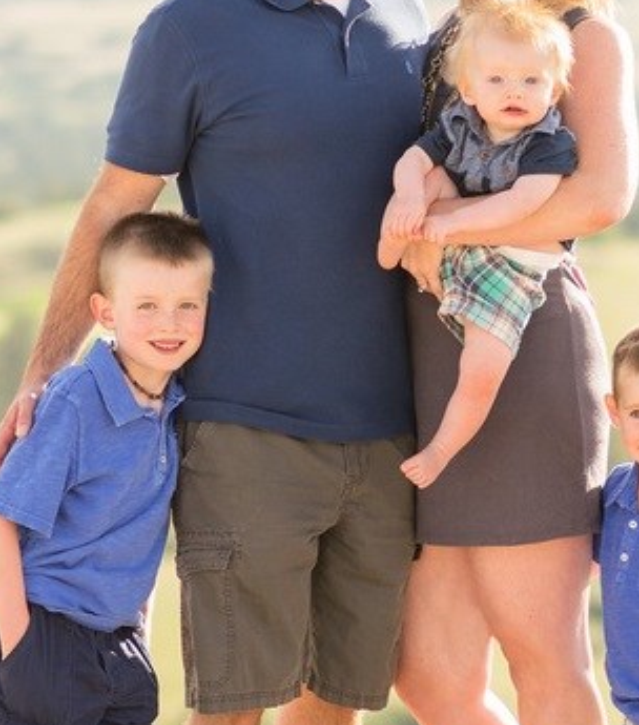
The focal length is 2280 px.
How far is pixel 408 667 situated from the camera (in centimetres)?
526

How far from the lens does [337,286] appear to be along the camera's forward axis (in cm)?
494

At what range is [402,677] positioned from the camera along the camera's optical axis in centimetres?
530

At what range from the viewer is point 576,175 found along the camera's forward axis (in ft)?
16.0

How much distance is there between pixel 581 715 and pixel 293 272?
121cm

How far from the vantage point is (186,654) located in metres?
5.00

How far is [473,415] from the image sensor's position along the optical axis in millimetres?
4857

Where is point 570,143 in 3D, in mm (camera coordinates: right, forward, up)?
(536, 4859, 467)

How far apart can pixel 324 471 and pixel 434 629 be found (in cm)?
53

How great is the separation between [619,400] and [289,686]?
95 cm

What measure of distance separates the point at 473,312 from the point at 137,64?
0.90 meters

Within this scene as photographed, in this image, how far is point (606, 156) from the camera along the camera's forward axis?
4.88m

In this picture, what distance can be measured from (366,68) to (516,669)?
138 cm

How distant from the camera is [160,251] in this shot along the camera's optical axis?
15.7 feet

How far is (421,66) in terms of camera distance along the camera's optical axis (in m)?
5.06

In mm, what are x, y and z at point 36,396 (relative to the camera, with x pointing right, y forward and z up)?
(-607, 4900, -72)

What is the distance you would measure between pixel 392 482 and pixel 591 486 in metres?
0.45

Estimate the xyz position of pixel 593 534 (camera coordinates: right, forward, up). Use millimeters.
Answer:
(617, 5116, -387)
